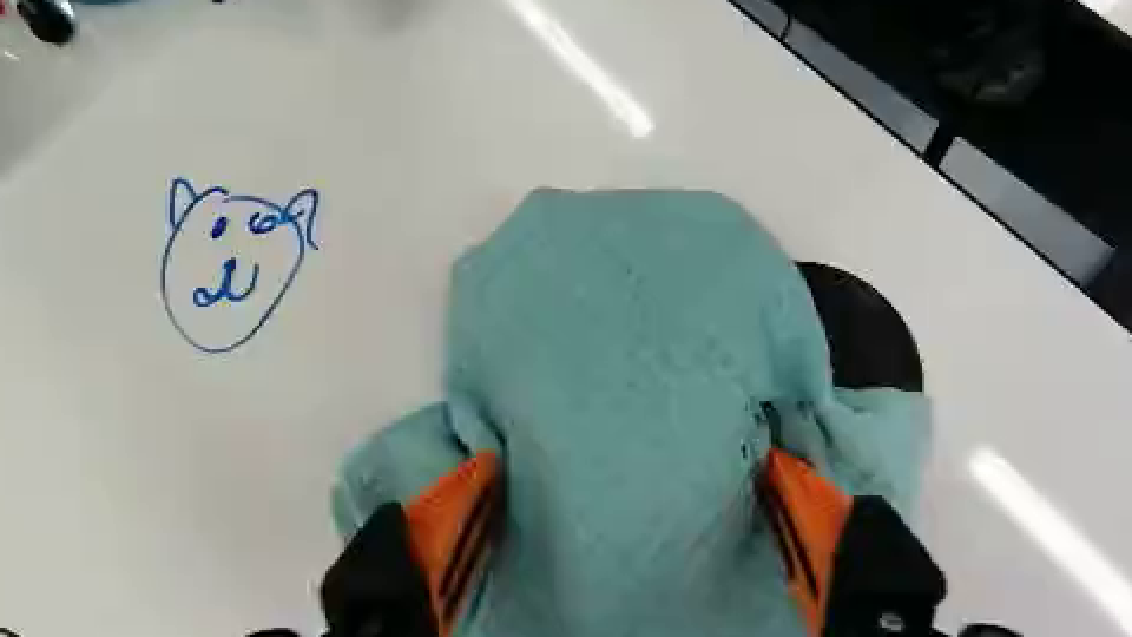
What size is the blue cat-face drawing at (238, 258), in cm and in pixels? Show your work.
Physical span ≈ 7.5 cm
Endpoints: (232, 349), (243, 193)
Apparent span = √((243 − 232)² + (349 − 193)²) = 156 px
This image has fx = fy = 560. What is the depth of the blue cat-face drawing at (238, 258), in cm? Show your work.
Depth = focal length × physical span ÷ apparent span = 560 × 7.5 ÷ 156 = 26.9 cm
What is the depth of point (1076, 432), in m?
0.194
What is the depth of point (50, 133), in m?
0.288
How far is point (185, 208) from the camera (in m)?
0.265
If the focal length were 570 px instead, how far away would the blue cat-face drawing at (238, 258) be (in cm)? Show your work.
Depth = focal length × physical span ÷ apparent span = 570 × 7.5 ÷ 156 = 27.4 cm
